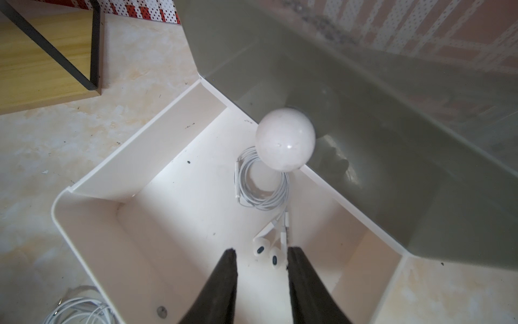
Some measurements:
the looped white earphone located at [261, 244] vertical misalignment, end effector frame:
down: 2 in
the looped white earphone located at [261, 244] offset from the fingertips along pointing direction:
2 in
